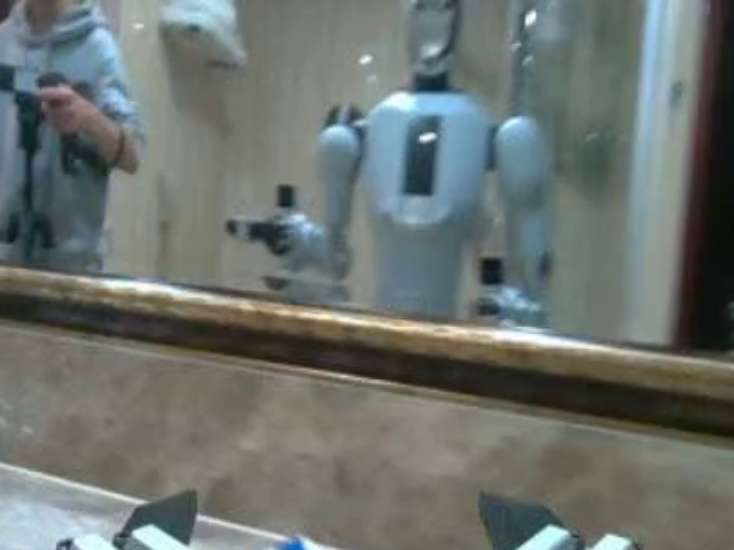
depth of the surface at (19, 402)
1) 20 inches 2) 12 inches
1) 20 inches
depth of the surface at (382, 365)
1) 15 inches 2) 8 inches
1) 15 inches
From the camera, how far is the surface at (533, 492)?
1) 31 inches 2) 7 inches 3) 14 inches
3) 14 inches
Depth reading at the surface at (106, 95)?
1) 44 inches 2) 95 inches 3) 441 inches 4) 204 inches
1) 44 inches
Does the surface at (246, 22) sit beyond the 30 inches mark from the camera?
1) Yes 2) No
1) Yes
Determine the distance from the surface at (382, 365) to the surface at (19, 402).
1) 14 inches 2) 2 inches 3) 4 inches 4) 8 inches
1) 14 inches
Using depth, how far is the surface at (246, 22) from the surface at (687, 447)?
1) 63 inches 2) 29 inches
1) 63 inches
